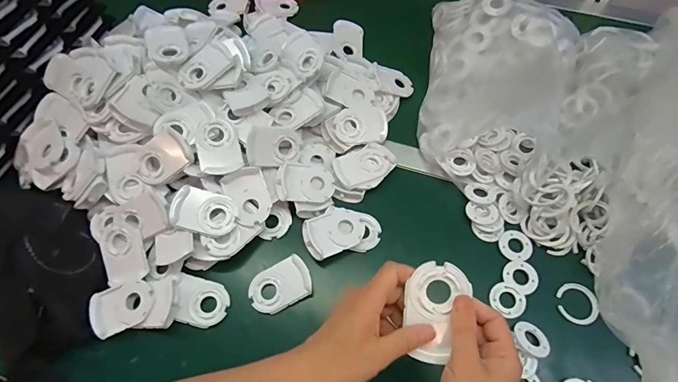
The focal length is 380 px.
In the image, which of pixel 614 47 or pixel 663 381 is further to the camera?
pixel 614 47

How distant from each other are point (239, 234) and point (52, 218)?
0.248m

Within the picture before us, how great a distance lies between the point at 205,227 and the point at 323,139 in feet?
0.732

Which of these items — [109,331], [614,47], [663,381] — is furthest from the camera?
[614,47]

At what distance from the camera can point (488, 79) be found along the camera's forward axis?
1.891 ft

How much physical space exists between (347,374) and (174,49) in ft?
1.638

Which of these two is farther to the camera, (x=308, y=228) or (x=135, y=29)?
(x=135, y=29)

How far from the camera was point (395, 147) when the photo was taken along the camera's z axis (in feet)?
2.011

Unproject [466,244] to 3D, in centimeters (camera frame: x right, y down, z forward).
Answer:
(17.9, 7.5, 53.3)

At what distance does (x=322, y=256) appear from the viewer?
50.3cm

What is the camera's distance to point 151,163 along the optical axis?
52.3cm

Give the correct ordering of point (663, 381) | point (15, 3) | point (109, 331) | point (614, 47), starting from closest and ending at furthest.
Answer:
point (663, 381)
point (109, 331)
point (15, 3)
point (614, 47)

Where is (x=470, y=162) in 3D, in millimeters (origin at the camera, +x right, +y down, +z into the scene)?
(198, -44, 570)

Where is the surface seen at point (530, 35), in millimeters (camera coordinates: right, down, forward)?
(299, -242, 590)

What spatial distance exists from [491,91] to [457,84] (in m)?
0.079

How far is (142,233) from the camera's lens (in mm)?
505

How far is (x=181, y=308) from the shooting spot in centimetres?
48.5

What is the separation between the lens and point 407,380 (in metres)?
0.450

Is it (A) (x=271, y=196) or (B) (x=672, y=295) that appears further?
(A) (x=271, y=196)

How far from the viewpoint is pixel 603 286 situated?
464 millimetres

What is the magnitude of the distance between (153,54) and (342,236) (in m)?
0.375

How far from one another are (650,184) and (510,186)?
16.0cm

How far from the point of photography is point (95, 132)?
560mm
